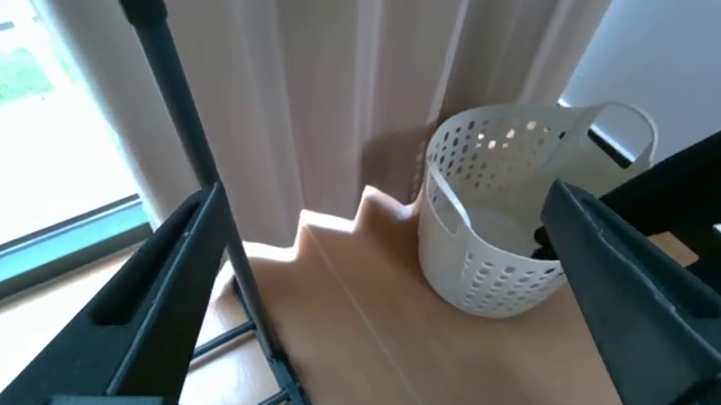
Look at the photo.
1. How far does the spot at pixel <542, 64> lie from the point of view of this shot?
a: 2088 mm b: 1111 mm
b: 1111 mm
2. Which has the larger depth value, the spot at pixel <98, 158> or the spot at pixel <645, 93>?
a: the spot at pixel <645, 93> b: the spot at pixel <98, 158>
a: the spot at pixel <645, 93>
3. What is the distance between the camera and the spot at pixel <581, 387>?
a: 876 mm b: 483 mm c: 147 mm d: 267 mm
a: 876 mm
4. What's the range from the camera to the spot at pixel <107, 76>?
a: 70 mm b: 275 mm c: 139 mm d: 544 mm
d: 544 mm
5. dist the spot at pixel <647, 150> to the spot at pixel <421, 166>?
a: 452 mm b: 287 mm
a: 452 mm
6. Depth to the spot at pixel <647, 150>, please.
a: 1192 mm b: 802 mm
b: 802 mm
